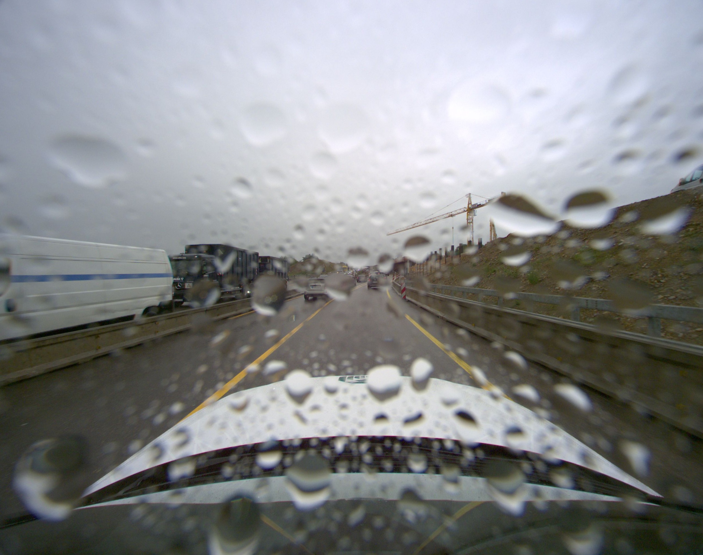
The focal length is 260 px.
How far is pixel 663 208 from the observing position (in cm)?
1125

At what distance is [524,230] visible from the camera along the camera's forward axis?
22.1 metres

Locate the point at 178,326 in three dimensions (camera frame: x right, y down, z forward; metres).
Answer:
(-5.20, 1.44, 7.68)

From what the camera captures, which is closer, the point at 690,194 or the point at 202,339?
the point at 202,339

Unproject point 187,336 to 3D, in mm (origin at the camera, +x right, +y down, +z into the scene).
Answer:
(-4870, 1711, 7569)

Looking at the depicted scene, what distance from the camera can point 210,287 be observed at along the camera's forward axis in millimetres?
16209

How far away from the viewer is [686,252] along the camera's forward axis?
8.21 m

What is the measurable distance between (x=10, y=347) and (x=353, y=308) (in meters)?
10.0

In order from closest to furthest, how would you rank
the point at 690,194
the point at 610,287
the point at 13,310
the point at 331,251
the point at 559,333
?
the point at 559,333
the point at 13,310
the point at 610,287
the point at 690,194
the point at 331,251

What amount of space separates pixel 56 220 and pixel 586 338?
9.45 meters

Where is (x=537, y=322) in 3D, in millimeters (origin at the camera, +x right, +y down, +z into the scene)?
(3144, 794, 4569)

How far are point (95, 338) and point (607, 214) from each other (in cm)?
2209

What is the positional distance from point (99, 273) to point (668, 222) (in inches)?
731

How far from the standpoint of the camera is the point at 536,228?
69.4 feet

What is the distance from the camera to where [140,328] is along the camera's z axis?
20.9ft

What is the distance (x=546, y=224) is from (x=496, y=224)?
45152mm

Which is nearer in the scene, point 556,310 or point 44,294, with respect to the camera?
point 44,294

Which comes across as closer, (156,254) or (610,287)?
(156,254)

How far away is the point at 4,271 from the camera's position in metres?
4.53

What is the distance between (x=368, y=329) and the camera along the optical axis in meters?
7.59

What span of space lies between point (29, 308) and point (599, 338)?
9.18 metres

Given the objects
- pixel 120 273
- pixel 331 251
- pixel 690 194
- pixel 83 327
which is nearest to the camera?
pixel 83 327

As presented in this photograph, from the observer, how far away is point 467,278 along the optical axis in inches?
812
